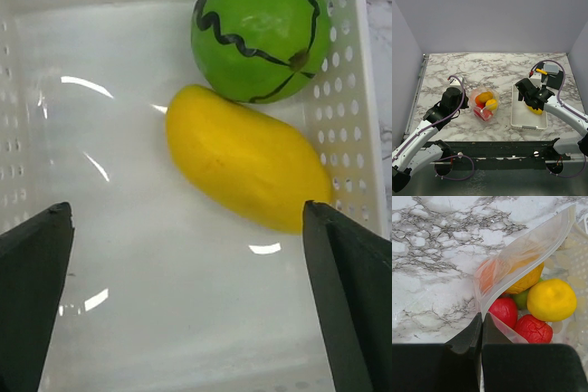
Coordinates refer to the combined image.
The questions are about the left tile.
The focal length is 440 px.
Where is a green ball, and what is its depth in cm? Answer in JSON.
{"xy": [259, 30], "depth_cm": 22.3}
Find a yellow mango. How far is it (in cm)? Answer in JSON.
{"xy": [248, 157], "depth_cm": 25.0}
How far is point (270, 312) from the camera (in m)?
0.31
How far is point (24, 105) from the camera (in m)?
0.28
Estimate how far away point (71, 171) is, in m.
0.29
